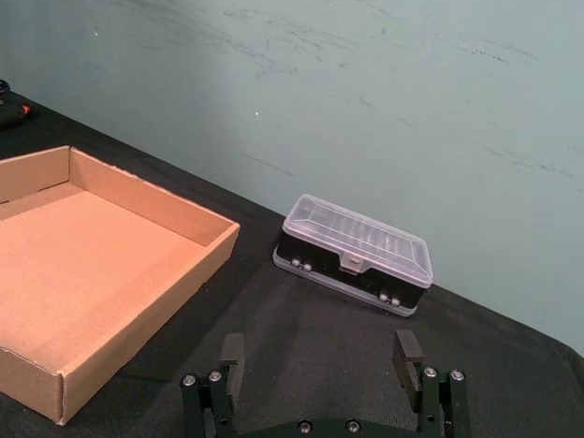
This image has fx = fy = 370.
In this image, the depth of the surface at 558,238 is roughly 24 inches.
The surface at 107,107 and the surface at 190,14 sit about 12 inches from each other.
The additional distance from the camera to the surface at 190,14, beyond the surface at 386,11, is 4 inches.
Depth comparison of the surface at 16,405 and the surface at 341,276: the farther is the surface at 341,276.
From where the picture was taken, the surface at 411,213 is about 27 inches away.
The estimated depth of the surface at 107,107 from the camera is 33 inches.
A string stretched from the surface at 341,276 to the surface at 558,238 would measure 19 inches.
